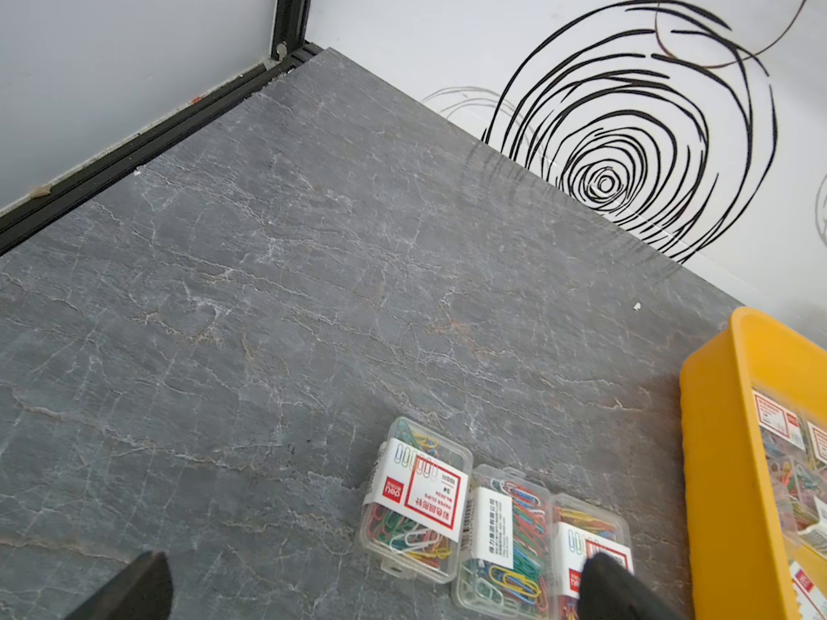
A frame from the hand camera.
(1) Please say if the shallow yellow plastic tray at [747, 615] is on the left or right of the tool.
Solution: For the shallow yellow plastic tray at [747, 615], it's right.
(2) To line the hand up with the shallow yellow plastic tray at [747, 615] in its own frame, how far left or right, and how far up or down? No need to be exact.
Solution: To center the shallow yellow plastic tray at [747, 615] on the tool axis, the gripper moves 20 cm right and 14 cm down.
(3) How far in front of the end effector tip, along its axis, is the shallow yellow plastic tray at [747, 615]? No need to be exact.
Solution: 7 cm ahead.
